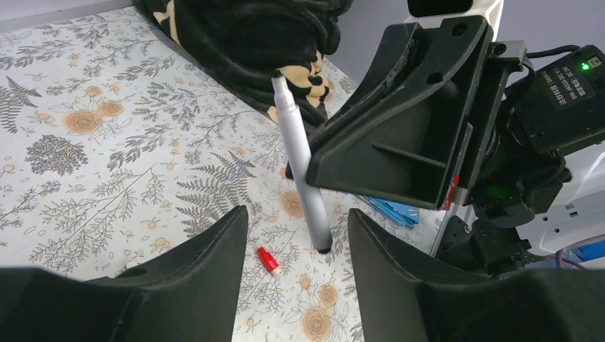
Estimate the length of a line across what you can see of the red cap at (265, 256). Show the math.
Physical size: about 3.3 cm
Edges: (259, 248), (274, 268)
Apparent size = sqrt((274 - 259)^2 + (268 - 248)^2) = 25 px
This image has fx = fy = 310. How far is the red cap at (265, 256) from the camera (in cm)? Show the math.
Distance from the camera = focal length * physical size / apparent size = 310 * 3.3 / 25 = 40.9 cm
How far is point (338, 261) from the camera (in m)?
0.46
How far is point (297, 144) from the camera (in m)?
0.12
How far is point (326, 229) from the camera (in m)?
0.14
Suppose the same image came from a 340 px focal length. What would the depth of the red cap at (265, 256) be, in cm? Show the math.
Distance from the camera = focal length * physical size / apparent size = 340 * 3.3 / 25 = 44.9 cm
